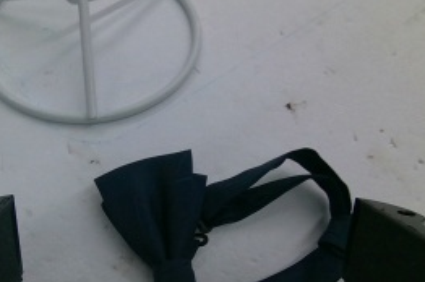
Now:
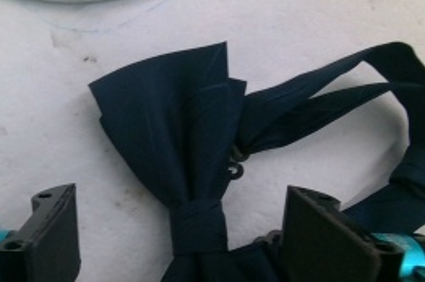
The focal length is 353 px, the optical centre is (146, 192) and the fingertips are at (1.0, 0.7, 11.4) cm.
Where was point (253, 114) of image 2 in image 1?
[213, 198]
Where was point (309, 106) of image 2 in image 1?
[254, 191]
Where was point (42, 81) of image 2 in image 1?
[60, 178]
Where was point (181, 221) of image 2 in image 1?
[161, 275]
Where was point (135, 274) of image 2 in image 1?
out of view
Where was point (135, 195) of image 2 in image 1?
[127, 260]
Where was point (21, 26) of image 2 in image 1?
[46, 139]
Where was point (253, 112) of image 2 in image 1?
[213, 197]
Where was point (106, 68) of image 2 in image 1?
[106, 168]
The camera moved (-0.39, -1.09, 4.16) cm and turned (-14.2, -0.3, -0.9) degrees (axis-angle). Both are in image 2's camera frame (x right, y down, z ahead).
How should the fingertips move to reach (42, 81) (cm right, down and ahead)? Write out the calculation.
Match in image 1: (60, 178)
Lens distortion: small
Without the rotation = (60, 178) rotated by (14.2, 0.3, 0.9) degrees = (59, 86)
Shift in x = 59 - 42 = 17 px
Pixels from centre = 59 - 146 = -87 px
Depth = (focal length · move right - pixels from centre · move ahead) / shift = (353 · (-0.39) - (-87) · 4.16) / 17 = (-137.67 - (-361.92)) / 17 = 224.25 / 17 = 13.2 cm
Right of the camera = (x - centre x) · depth / focal length = (42 - 146) · 13.2 / 353 = -3.9 cm
Down from the camera = (y - centre y) · depth / focal length = (81 - 192) · 13.2 / 353 = -4.2 cm
From the fingertips = (right, down, depth) - fingertips = (-3.9, -4.2, 13.2) - (1.0, 0.7, 11.4) = (-4.9, -4.9, 1.8) cm
Between the fingers? no
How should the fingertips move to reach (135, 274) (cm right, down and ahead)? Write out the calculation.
Match in image 1: out of view, so can't triangulate
Depth ≈ 12.0 cm
Right of the camera = (x - centre x) · depth / focal length = (135 - 146) · 12.0 / 353 = -0.4 cm
Down from the camera = (y - centre y) · depth / focal length = (274 - 192) · 12.0 / 353 = 2.8 cm
From the fingertips = (right, down, depth) - fingertips = (-0.4, 2.8, 12.0) - (1.0, 0.7, 11.4) = (-1.4, 2.1, 0.6) cm
Between the fingers? no
